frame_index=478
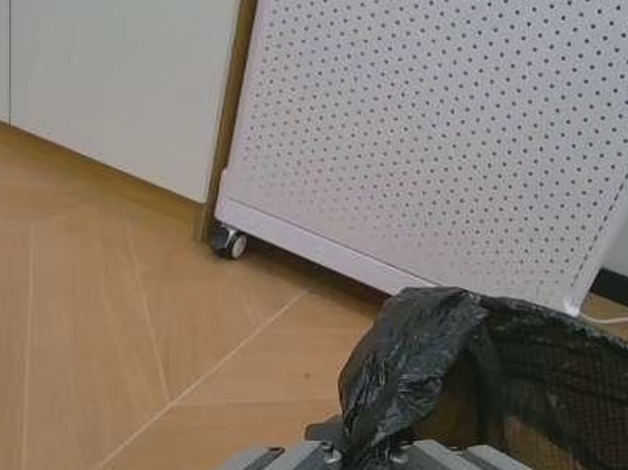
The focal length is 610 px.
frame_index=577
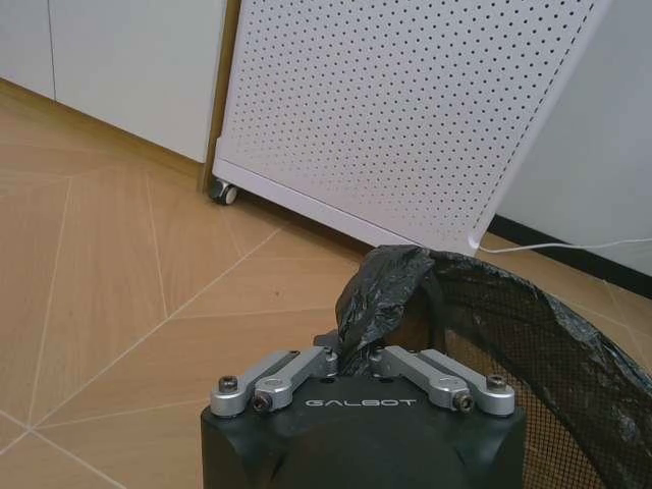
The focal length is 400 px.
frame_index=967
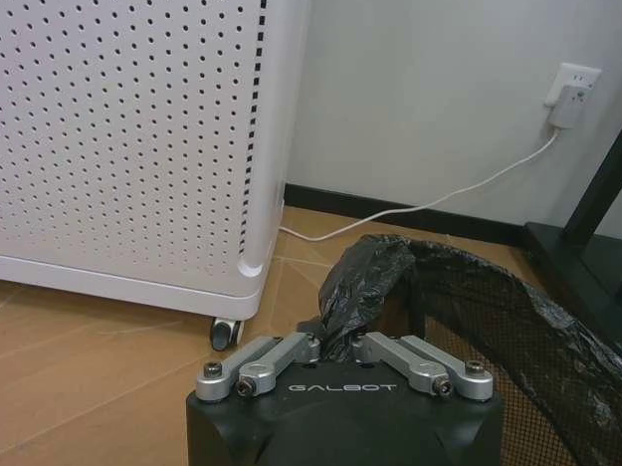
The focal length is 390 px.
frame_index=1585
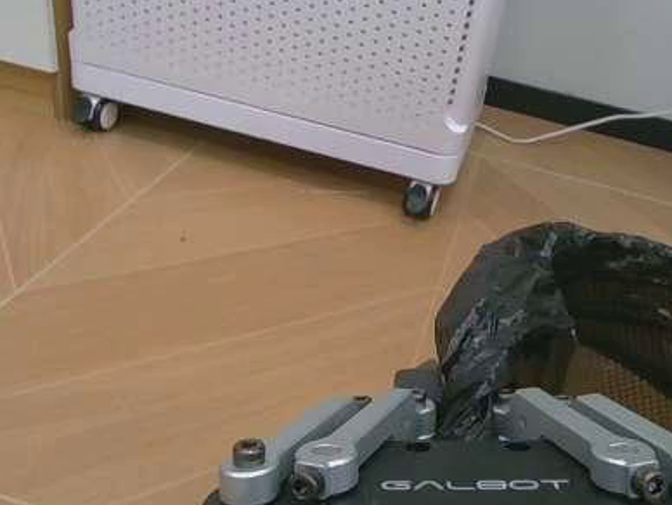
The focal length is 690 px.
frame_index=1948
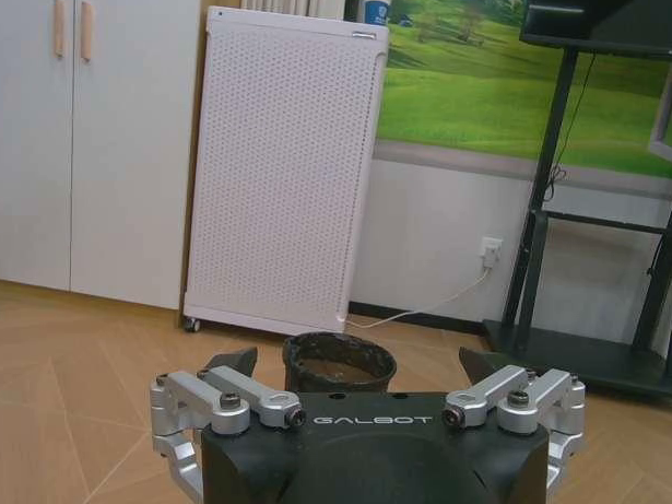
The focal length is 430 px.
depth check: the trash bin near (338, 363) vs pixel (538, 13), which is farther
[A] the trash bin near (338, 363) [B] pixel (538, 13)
B
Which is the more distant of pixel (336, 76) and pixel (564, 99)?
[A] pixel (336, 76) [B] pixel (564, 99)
B
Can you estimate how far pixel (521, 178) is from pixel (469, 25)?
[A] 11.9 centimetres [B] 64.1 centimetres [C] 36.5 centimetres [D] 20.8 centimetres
B
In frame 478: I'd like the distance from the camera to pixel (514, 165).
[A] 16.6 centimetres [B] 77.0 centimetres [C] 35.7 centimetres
B
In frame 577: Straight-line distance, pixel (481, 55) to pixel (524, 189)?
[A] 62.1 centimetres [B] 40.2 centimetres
A
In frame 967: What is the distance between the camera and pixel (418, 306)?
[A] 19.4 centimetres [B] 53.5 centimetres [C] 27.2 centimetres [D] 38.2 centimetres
C
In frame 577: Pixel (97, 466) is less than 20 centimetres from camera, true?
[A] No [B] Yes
A
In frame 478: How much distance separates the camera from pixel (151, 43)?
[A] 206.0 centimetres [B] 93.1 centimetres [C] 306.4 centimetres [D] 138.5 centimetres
B
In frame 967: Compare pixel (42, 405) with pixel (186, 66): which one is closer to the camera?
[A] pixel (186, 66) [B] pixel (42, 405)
A
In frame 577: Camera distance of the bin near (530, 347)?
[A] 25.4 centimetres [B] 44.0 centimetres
A
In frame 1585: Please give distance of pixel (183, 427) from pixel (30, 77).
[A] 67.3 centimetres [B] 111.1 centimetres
A
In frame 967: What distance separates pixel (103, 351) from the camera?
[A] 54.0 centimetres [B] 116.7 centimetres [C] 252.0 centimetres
A
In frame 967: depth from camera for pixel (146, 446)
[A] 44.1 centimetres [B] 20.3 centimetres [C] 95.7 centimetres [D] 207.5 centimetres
A
